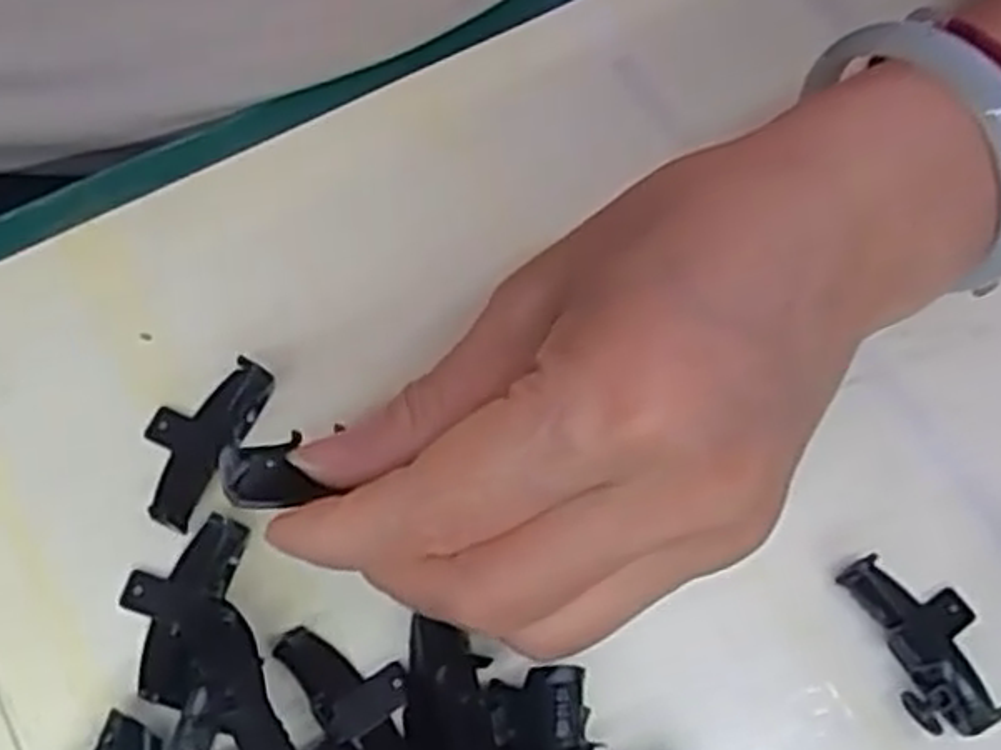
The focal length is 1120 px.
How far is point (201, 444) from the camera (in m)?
0.25
